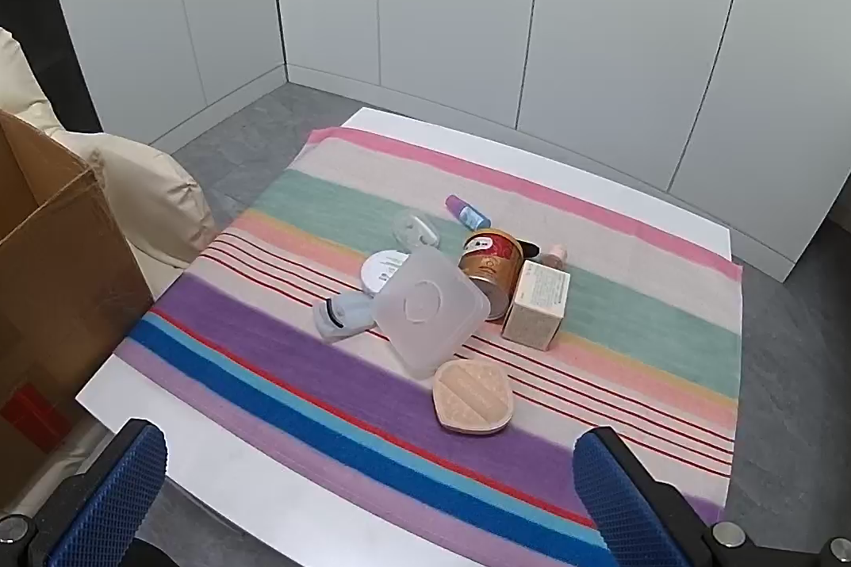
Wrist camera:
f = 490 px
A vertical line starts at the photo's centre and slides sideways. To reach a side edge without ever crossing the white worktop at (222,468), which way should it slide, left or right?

Right.

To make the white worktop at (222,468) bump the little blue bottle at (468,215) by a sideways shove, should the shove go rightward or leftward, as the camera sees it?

Rightward.

